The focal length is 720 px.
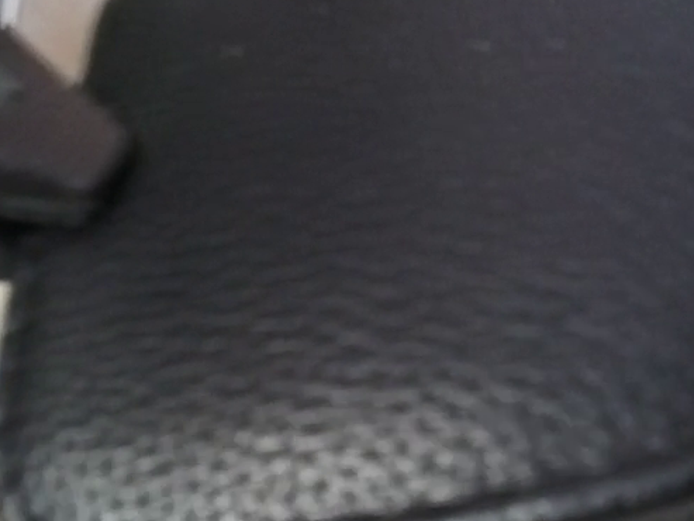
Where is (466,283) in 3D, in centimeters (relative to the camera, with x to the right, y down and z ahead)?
(1.0, 0.2, 6.2)

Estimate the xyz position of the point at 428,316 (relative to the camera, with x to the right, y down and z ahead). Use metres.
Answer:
(0.007, 0.005, 0.062)

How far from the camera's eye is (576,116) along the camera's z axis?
0.069 metres

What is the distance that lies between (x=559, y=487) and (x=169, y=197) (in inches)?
2.02

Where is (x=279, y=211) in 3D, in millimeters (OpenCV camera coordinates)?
(-7, -5, 73)

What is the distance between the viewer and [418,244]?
6.6 centimetres

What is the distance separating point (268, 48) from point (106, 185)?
2.7 centimetres

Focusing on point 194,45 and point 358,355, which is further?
point 194,45

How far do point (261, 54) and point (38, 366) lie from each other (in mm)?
47

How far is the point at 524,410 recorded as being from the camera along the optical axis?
5.5 centimetres

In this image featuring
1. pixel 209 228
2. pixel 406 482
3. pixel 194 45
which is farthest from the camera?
pixel 194 45

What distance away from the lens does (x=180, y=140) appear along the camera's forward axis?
8.4 cm

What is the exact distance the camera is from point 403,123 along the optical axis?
7.4cm

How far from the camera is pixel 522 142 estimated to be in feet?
0.225

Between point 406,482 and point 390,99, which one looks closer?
point 406,482

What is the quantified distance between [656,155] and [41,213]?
6.6 centimetres

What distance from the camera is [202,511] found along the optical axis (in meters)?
0.057

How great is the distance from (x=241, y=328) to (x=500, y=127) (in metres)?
0.032

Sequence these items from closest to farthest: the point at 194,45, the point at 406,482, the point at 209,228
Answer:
the point at 406,482 < the point at 209,228 < the point at 194,45

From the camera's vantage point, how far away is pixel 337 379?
0.198 ft

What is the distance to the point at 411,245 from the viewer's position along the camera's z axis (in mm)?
66
